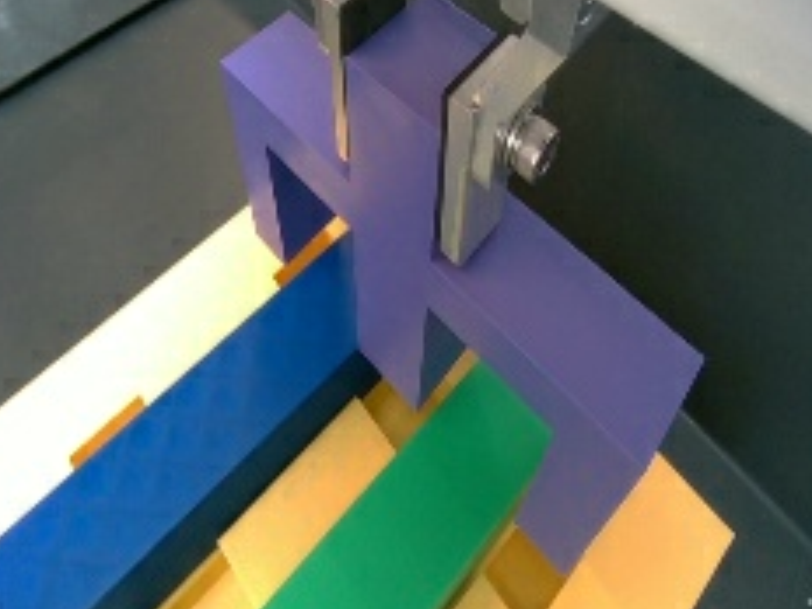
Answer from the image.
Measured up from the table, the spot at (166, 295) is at 5.3 cm.
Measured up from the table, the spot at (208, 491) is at 7.9 cm.
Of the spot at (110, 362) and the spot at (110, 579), the spot at (110, 362) is lower.
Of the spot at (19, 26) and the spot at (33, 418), the spot at (33, 418) is higher.
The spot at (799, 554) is 0.0 cm above the table.
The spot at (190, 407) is 8.0 cm above the table.
